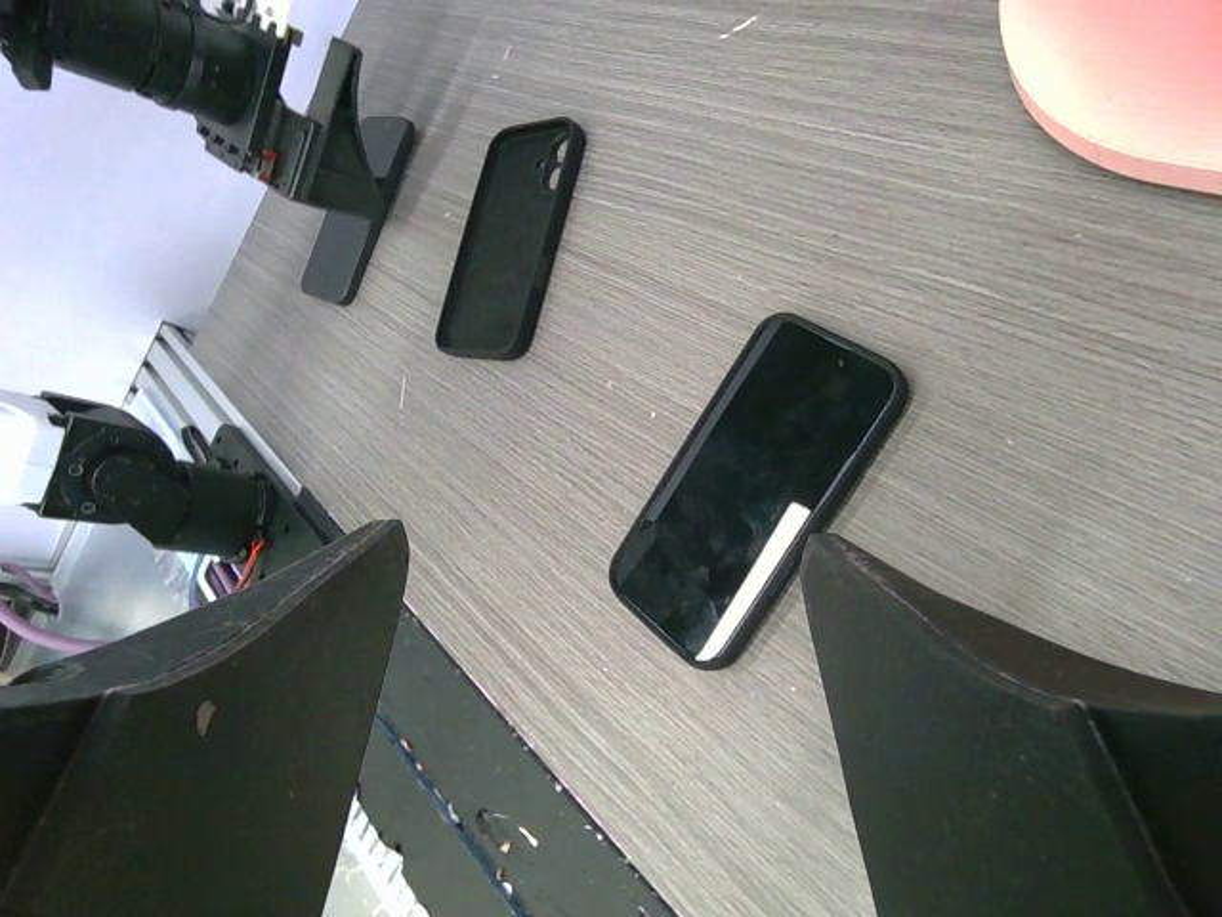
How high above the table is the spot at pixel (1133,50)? about 29 mm
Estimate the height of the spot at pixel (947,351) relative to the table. about 0 mm
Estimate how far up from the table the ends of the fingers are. about 179 mm
